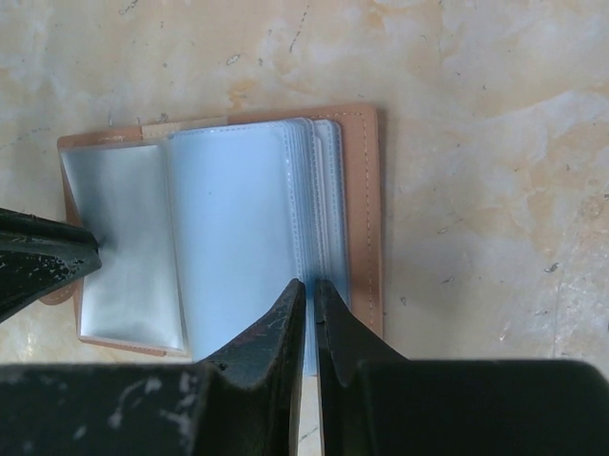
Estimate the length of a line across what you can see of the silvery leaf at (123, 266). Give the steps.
Actual size ≈ 9.7 cm
Endpoints: (111, 145), (132, 349)
Size in pixels = √((132 − 111)² + (349 − 145)²) = 205 px
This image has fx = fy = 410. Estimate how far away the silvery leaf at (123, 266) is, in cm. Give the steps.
Depth = focal length × actual size / size in pixels = 410 × 9.7 / 205 = 19.4 cm
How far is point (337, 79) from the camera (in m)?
0.153
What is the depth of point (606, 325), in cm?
12.8
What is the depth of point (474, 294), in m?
0.142
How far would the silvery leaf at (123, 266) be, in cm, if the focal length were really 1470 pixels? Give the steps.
Depth = focal length × actual size / size in pixels = 1470 × 9.7 / 205 = 69.6 cm
